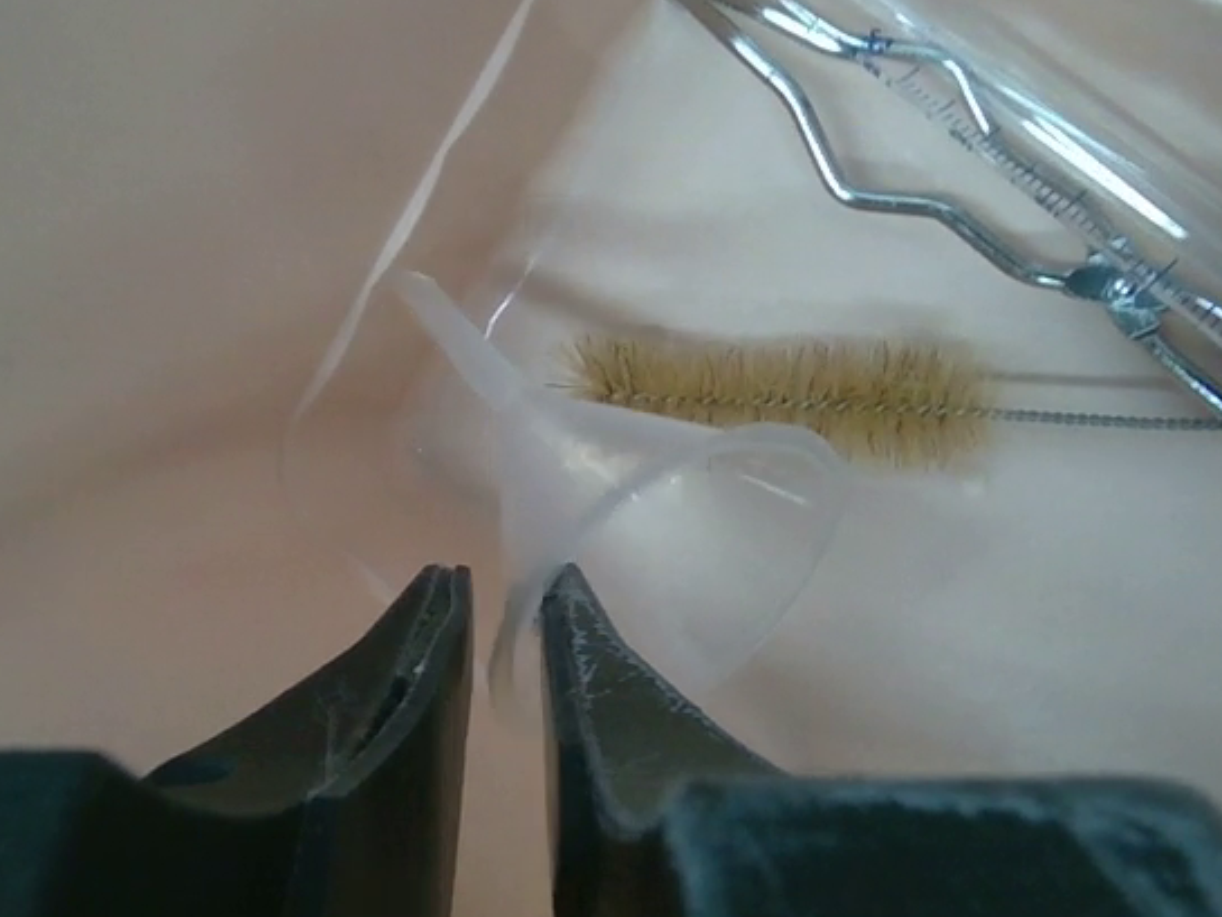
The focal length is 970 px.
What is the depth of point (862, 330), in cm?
20.7
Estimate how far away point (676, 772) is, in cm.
7.4
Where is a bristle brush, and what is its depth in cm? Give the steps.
Position in the image: (889, 400)
Edges: (918, 465), (920, 341)
Apparent size = √((920 - 918)² + (465 - 341)²) = 124 px
Actual size ≈ 2.6 cm
Depth = focal length · actual size / apparent size = 970 · 2.6 / 124 = 20.3 cm
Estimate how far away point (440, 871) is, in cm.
10.4
